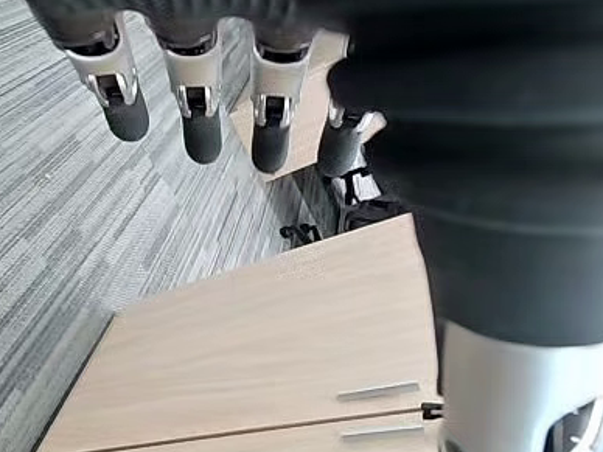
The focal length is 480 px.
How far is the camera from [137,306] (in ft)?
3.305

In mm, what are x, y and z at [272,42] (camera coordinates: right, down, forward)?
(-9, -53, 150)

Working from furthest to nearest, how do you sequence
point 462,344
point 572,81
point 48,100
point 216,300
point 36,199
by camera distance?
point 48,100 → point 36,199 → point 216,300 → point 462,344 → point 572,81

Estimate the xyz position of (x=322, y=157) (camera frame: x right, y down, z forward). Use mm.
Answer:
(7, -24, 180)

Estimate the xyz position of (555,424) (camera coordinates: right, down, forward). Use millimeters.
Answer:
(34, 27, 68)

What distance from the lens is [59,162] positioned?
118.5 centimetres

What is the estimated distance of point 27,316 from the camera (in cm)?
93.3

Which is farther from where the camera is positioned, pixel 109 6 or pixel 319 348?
pixel 319 348

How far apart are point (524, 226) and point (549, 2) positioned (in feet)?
0.066

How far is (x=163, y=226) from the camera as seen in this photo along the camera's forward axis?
1510 millimetres

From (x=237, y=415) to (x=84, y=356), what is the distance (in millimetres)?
563

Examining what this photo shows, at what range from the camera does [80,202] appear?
119.6 cm

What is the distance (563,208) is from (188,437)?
2.268ft

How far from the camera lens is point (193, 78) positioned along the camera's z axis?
16.5 centimetres

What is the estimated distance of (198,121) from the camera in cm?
18.9

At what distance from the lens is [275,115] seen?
0.591 ft

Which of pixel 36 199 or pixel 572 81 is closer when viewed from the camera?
pixel 572 81

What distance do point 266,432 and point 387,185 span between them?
1.967 feet

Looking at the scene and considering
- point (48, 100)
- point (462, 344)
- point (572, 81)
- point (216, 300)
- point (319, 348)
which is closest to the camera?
point (572, 81)

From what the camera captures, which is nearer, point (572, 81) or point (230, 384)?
point (572, 81)

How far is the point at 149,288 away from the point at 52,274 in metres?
0.337

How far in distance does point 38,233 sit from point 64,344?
25.7cm

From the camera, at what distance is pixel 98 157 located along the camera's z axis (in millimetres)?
1334
